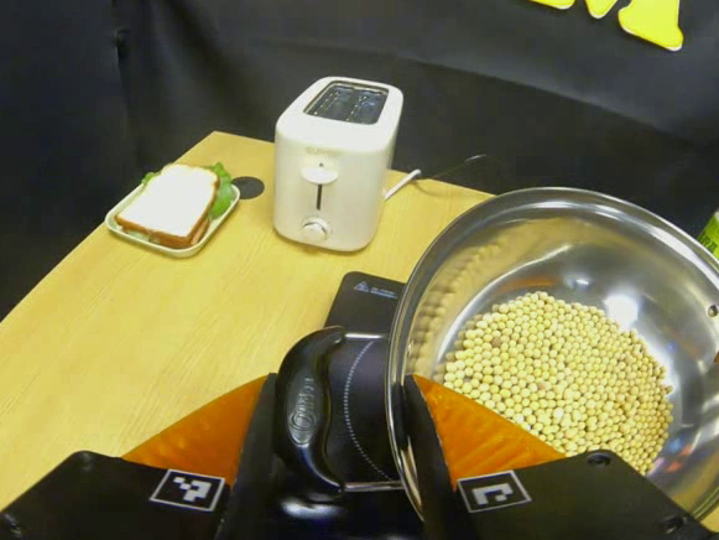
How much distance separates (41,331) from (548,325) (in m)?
0.425

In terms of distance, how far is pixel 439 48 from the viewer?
52.7 cm

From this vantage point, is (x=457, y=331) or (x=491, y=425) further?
(x=457, y=331)

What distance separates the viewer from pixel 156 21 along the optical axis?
0.501 metres

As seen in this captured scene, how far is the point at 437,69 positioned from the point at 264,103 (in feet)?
1.023

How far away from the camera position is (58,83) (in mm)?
446

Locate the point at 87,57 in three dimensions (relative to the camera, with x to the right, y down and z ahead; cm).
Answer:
(-47.5, -39.0, 46.5)

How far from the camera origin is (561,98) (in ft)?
1.788

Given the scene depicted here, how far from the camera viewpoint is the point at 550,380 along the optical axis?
0.191 meters

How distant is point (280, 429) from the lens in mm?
115

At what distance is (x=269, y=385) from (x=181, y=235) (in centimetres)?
29.3

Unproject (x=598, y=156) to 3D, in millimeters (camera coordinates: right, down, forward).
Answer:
(442, -218, 603)

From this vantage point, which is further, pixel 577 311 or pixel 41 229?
pixel 41 229

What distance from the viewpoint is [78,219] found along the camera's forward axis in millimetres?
627

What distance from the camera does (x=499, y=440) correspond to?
0.095 m

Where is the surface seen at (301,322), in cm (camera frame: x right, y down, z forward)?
(-5.5, 5.8, 37.3)

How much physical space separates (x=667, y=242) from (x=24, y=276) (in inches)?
35.42

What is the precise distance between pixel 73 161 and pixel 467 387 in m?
0.736

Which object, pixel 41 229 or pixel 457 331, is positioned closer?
pixel 457 331

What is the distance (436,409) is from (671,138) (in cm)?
77.9

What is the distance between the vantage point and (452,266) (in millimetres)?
192

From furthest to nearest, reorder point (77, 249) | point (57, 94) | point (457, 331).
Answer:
point (57, 94) > point (77, 249) > point (457, 331)

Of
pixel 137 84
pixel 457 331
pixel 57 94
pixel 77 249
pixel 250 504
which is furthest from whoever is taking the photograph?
pixel 137 84
